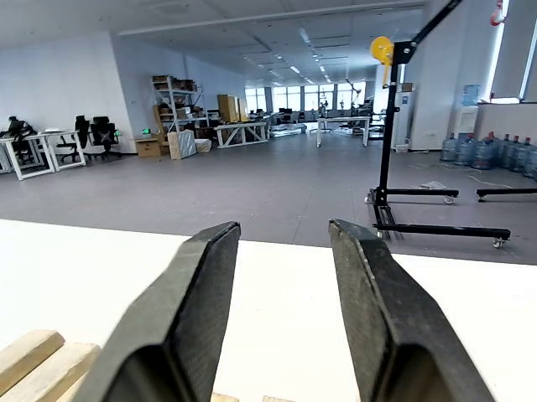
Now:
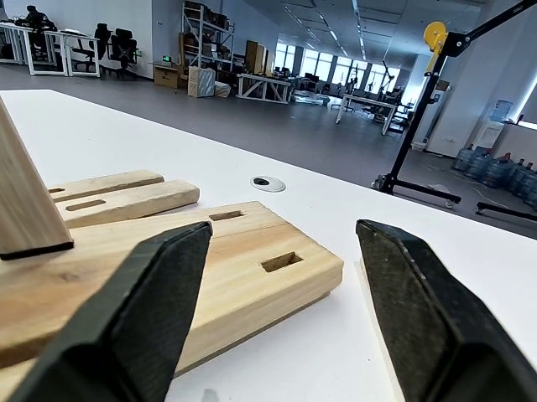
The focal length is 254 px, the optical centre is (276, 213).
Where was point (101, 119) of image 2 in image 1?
[41, 240]
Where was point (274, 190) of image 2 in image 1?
hidden
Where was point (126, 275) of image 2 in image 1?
on the gripper
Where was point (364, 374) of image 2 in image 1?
out of view
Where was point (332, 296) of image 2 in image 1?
out of view
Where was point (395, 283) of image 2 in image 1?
on the gripper
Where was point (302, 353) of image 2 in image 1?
out of view
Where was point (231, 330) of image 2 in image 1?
out of view
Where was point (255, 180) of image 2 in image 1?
hidden
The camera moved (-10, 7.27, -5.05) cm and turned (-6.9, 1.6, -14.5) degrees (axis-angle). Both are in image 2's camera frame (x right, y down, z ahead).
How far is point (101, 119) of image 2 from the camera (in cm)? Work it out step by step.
In image 1: (41, 240)
Lens distortion: small
Corrected for the turn = (41, 240) rotated by (6.9, -1.6, 14.5) degrees = (30, 147)
Parallax in x = 30 - 101 = -71 px
Pixels from centre = 30 - 276 = -246 px
Depth = (focal length * move right - pixels from centre * move ahead) / parallax = (254 * (-10) - (-246) * (-5.05)) / (-71) = (-2540 - 1242.3) / (-71) = -3782.3 / (-71) = 53.3 cm
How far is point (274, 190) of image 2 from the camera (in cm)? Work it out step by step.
In image 1: hidden, so can't triangulate
Depth: about 39.0 cm
